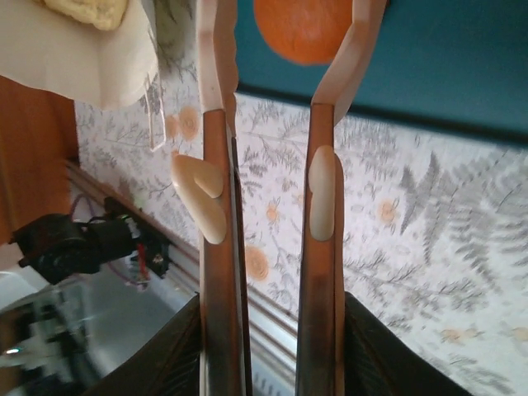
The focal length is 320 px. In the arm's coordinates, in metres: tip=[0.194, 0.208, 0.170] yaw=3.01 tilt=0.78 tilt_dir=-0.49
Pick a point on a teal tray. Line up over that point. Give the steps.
Teal tray: pixel (448, 70)
Spot straight below the gripper: (437, 207)
Gap right in the picture: about 0.000 m
Gap up in the picture: about 0.085 m
Picture right, in the arm's axes = (cos(yaw), sin(yaw)) = (cos(3.01), sin(3.01)) = (-0.991, 0.131)
Picture up, in the arm's axes = (-sin(yaw), cos(yaw)) = (-0.131, -0.991)
Move = gap right * picture right + gap up * picture up = 0.000 * (-0.991, 0.131) + 0.085 * (-0.131, -0.991) = (-0.011, -0.084) m
Target = tip + move = (0.194, 0.208) + (-0.011, -0.084) = (0.183, 0.124) m
Distance to move = sqrt((-0.011)^2 + (-0.084)^2) = 0.085 m
Lined up before moving (within 0.02 m)? 0.085 >= 0.02, so no
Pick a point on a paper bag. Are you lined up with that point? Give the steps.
Paper bag: pixel (52, 53)
Spot straight below the gripper: (437, 207)
Gap right in the picture: about -0.360 m
Gap up in the picture: about 0.136 m
Picture right, in the arm's axes = (cos(yaw), sin(yaw)) = (cos(3.01), sin(3.01)) = (-0.991, 0.131)
Picture up, in the arm's axes = (-sin(yaw), cos(yaw)) = (-0.131, -0.991)
Move = gap right * picture right + gap up * picture up = -0.360 * (-0.991, 0.131) + 0.136 * (-0.131, -0.991) = (0.339, -0.182) m
Target = tip + move = (0.194, 0.208) + (0.339, -0.182) = (0.533, 0.026) m
Distance to move = sqrt(0.339^2 + (-0.182)^2) = 0.385 m
Lined up (within 0.02 m)? 0.385 >= 0.02, so no
